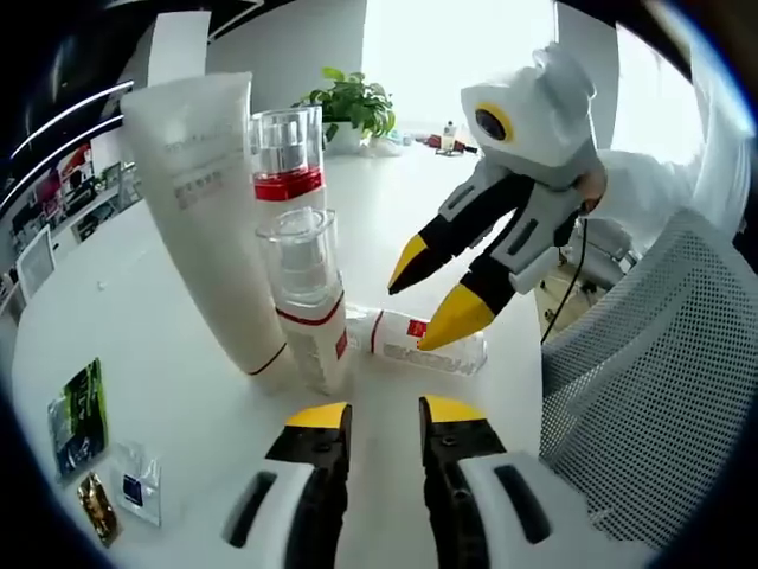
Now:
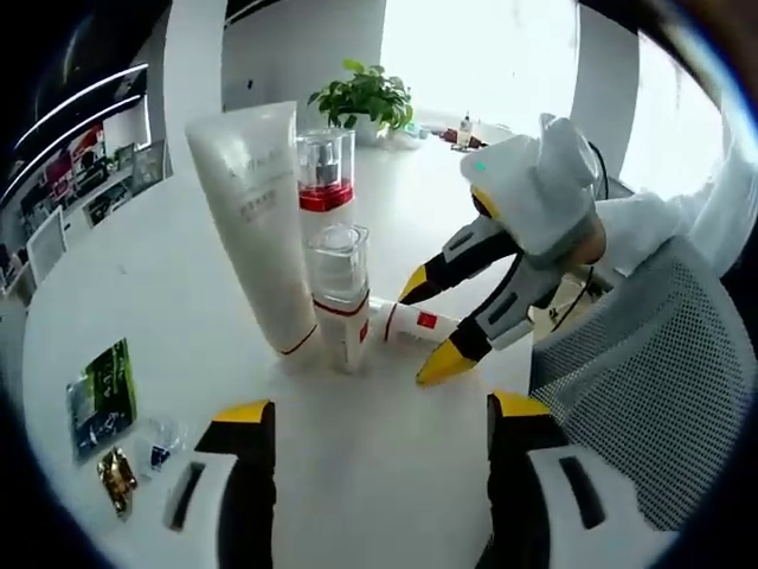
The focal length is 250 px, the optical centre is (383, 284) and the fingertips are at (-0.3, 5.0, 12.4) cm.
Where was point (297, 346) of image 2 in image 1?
[265, 366]
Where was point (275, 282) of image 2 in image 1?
[227, 286]
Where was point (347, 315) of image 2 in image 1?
[317, 324]
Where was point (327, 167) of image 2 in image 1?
[290, 149]
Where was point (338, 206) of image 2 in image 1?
[303, 194]
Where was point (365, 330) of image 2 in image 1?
[343, 343]
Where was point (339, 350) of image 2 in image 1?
[312, 368]
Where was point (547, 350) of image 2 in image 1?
[558, 351]
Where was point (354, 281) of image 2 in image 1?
[322, 279]
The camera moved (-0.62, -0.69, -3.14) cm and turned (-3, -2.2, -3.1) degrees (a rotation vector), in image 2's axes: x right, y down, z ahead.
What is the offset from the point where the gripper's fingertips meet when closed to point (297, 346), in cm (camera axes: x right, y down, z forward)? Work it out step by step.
In image 1: (265, 366)
Lens distortion: too large to triangulate
Depth ≈ 17.4 cm
Right of the camera ≈ -6.3 cm
Down from the camera ≈ 4.6 cm
Offset = (right, down, depth) - fingertips = (-6.3, 4.6, 17.4) - (-0.3, 5.0, 12.4) = (-6.0, -0.4, 5.0) cm
Between the fingers? no
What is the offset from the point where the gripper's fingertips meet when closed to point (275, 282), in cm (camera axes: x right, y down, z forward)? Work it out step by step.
In image 1: (227, 286)
Lens distortion: too large to triangulate
Depth ≈ 13.0 cm
Right of the camera ≈ -6.0 cm
Down from the camera ≈ -0.1 cm
Offset = (right, down, depth) - fingertips = (-6.0, -0.1, 13.0) - (-0.3, 5.0, 12.4) = (-5.7, -5.1, 0.6) cm
Between the fingers? no
